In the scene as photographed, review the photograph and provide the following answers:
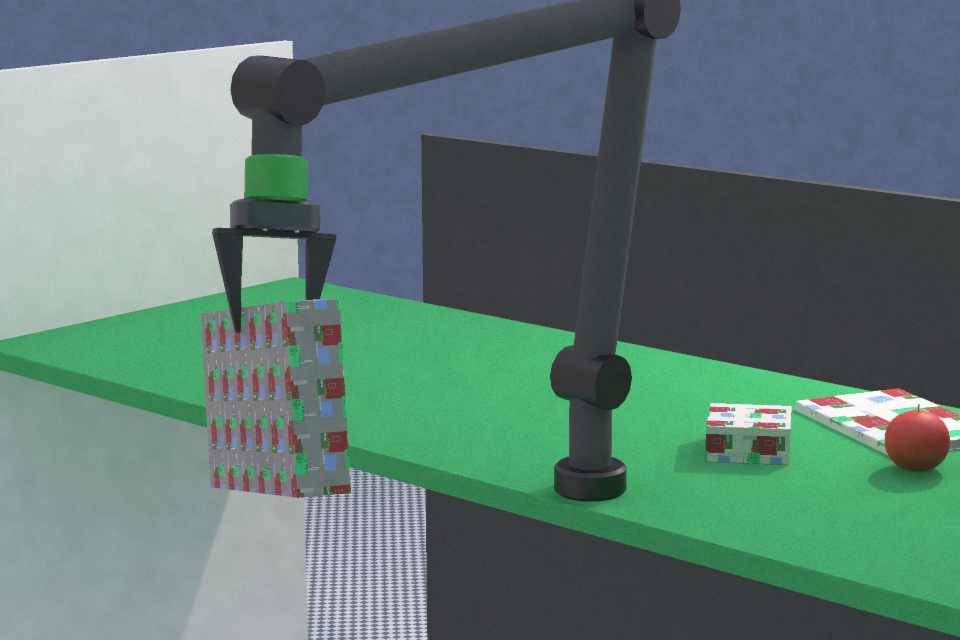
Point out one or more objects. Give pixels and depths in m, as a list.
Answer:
- box [277,399]: 2.019 m

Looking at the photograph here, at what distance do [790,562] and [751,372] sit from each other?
82.4cm

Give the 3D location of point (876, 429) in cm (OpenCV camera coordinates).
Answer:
(52.2, 14.4, 273.2)

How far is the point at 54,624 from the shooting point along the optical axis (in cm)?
346.7

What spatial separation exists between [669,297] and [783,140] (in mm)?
2465

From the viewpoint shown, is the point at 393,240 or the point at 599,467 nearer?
the point at 599,467

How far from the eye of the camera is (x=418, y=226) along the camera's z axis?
5.87 metres

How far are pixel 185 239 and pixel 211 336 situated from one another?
4.492ft

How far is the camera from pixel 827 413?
280.8 cm

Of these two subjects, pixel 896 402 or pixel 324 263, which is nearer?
pixel 324 263

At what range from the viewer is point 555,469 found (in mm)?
2509

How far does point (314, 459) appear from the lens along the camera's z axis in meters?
1.99

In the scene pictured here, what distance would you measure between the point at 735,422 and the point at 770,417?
0.172 feet

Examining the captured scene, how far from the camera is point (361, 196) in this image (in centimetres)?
582.5

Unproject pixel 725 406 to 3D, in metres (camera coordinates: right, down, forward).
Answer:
(0.321, 0.113, 2.718)

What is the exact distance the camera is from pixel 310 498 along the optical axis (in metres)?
5.46

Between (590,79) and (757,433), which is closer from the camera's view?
(757,433)

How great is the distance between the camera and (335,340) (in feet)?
6.56
